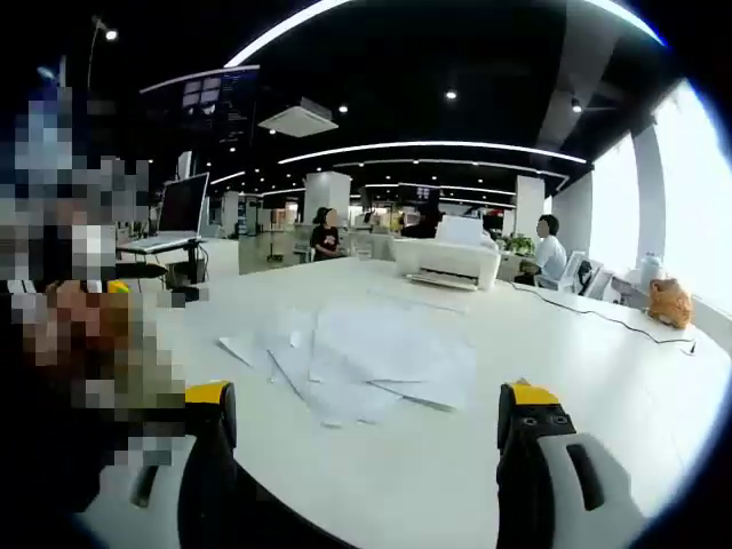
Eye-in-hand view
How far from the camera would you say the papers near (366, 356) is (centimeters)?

Roughly 35.1 cm.

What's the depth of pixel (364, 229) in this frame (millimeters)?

The camera is 3891 mm from pixel (364, 229).

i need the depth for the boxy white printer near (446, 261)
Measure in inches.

I'd say 35.1 in.

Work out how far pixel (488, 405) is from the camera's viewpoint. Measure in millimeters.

Depth: 241 mm.

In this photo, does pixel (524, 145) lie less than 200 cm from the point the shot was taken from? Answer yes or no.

No.

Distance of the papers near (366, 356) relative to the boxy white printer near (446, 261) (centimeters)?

That's roughly 65.0 cm.

